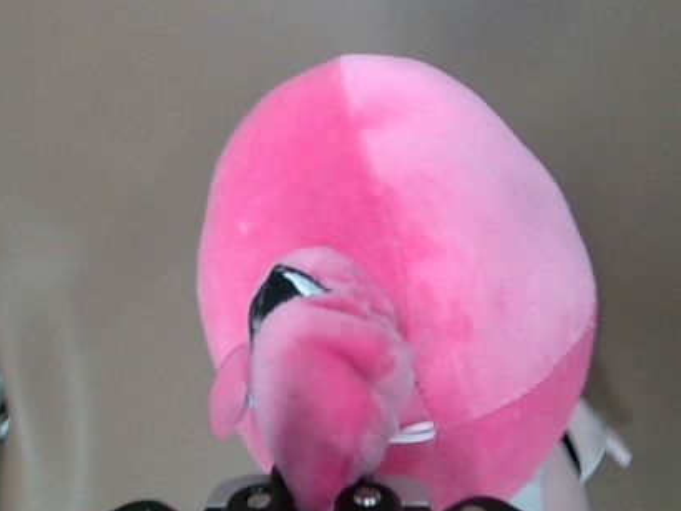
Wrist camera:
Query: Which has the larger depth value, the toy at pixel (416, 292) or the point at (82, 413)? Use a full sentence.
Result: Of the toy at pixel (416, 292) and the point at (82, 413), the camera is farther from the point at (82, 413).
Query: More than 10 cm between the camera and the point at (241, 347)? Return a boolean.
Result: true
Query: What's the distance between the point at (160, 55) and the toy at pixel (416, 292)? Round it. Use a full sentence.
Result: The distance separating the point at (160, 55) and the toy at pixel (416, 292) is roughly 46 cm.
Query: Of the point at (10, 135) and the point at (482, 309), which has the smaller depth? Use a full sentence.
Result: Of the point at (10, 135) and the point at (482, 309), the shallower in depth is the point at (482, 309).
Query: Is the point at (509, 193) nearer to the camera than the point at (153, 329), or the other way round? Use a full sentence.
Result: In this photo, of the point at (153, 329) and the point at (509, 193), the one closer to the camera is the point at (509, 193).
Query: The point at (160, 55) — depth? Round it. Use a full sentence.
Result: In camera coordinates, the point at (160, 55) has a depth of 55 cm.
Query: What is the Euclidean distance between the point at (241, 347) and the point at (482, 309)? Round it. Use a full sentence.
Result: The 3D distance between the point at (241, 347) and the point at (482, 309) comes to 6 cm.
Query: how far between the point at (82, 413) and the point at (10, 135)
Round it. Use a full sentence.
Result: Measured in 3D, the distance from the point at (82, 413) to the point at (10, 135) is 28 cm.
